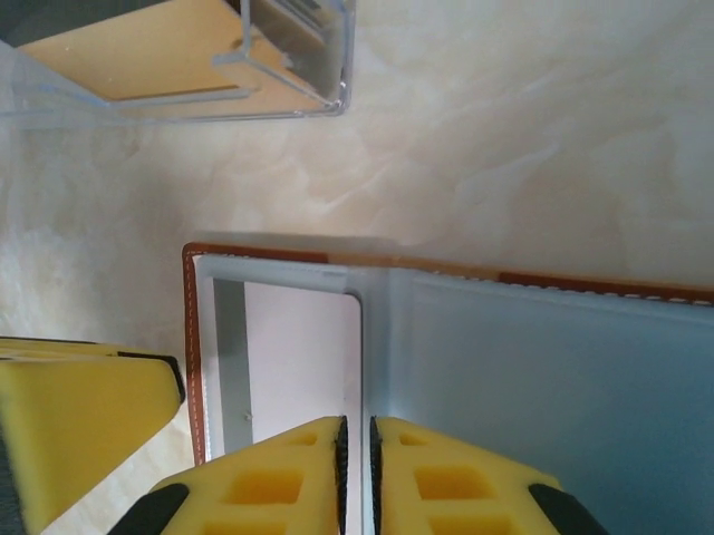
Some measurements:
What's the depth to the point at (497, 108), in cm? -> 8.5
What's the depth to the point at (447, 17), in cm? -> 8.8
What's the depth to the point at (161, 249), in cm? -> 15.7
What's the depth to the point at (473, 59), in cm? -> 8.6
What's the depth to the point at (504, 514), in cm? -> 5.7
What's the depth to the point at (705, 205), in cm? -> 6.9
